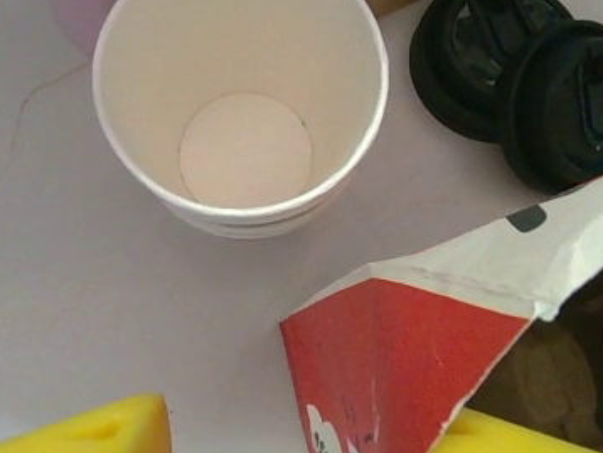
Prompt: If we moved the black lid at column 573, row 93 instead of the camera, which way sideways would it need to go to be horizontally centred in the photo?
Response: left

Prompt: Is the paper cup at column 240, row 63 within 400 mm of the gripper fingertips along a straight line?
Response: yes

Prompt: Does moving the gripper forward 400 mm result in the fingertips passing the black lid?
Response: yes

